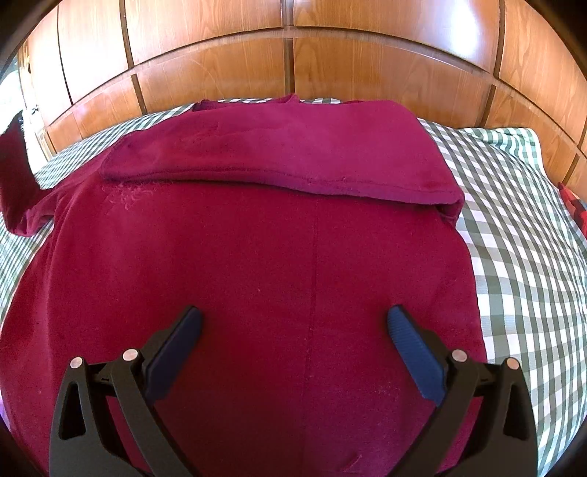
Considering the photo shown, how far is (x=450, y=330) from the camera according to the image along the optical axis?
3.81 inches

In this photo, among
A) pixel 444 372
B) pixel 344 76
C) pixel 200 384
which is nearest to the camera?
pixel 444 372

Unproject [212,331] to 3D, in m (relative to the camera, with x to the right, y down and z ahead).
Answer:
(-0.041, 0.045, 0.107)

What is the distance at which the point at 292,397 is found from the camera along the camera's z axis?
0.287 feet

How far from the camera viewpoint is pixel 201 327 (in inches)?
4.20

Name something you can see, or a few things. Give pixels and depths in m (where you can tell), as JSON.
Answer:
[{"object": "dark red sweater", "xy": [279, 257], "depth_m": 0.129}, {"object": "green-and-white checked bedsheet", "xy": [514, 239]}, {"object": "glossy wooden headboard", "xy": [294, 66], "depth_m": 0.317}]

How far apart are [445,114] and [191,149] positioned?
0.45m

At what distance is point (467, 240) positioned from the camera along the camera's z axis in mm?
141

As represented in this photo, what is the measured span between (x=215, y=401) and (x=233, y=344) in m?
0.03

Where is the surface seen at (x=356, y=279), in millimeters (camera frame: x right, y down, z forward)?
(35, 18, 119)

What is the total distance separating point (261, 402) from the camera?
3.40 inches

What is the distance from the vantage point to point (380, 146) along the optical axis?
6.47 inches

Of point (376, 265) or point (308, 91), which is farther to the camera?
point (308, 91)

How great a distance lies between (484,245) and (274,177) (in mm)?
181

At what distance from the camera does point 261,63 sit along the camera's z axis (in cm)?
32.0

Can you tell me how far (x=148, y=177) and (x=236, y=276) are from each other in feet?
0.48

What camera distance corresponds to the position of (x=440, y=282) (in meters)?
0.11

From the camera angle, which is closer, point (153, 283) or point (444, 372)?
point (444, 372)
